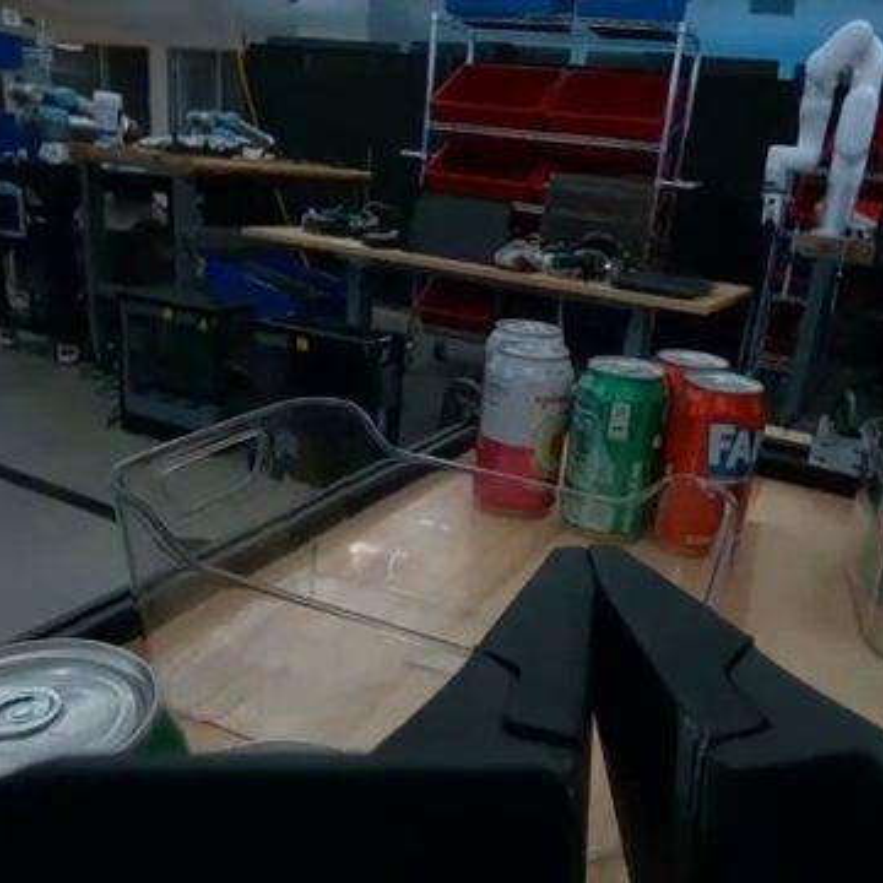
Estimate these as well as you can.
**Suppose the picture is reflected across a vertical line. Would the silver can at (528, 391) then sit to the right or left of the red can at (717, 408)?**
right

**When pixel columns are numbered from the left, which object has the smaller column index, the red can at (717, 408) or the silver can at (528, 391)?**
the silver can

